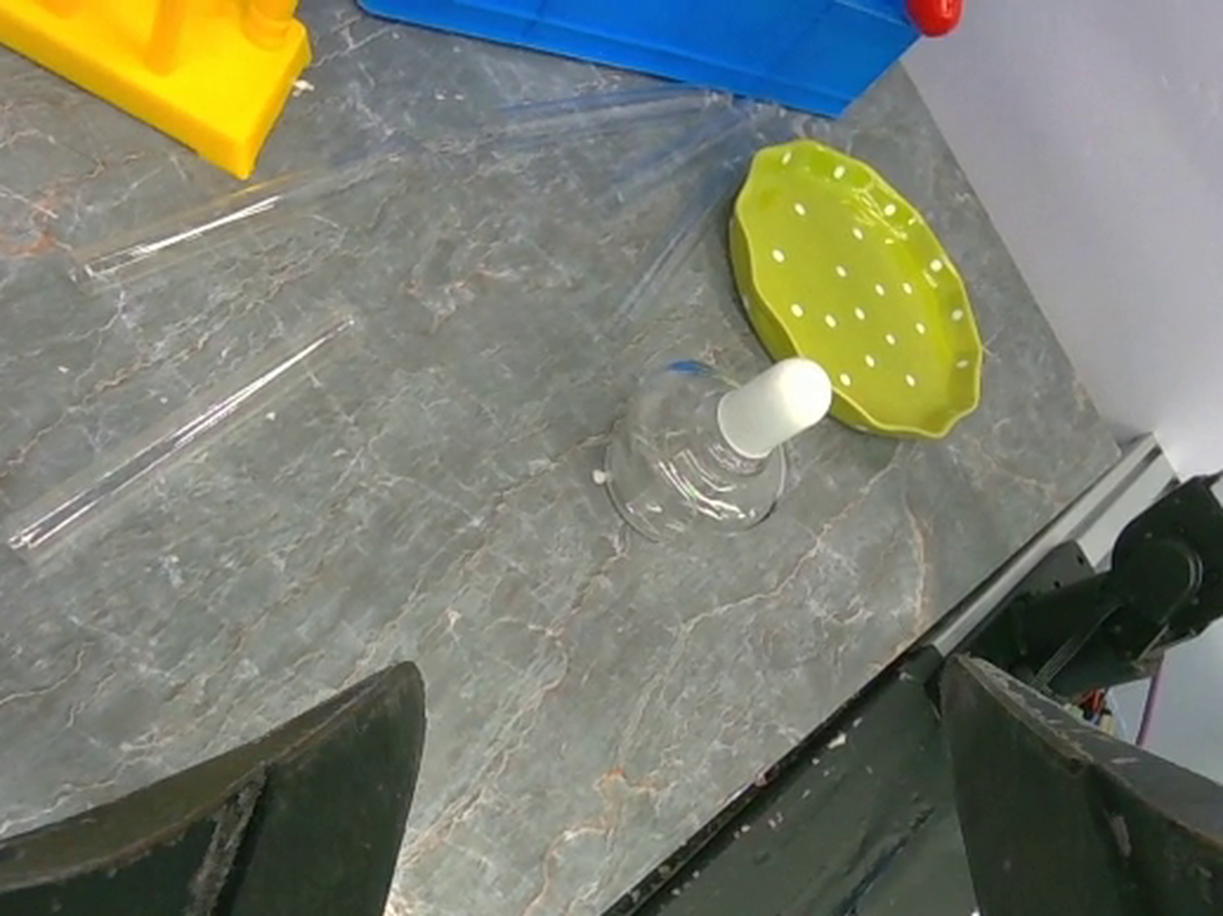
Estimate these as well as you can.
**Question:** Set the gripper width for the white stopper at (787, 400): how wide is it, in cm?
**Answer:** Probably around 2.7 centimetres.

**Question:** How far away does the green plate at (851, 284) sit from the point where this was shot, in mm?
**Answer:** Estimated at 555 millimetres.

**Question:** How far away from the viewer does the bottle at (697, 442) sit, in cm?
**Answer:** The camera is 37.3 centimetres from the bottle at (697, 442).

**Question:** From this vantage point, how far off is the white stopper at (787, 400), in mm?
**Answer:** I'd estimate 343 millimetres.

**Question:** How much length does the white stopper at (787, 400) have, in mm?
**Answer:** Probably 47 millimetres.

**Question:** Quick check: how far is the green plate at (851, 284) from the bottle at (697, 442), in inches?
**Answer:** ~9.3 inches

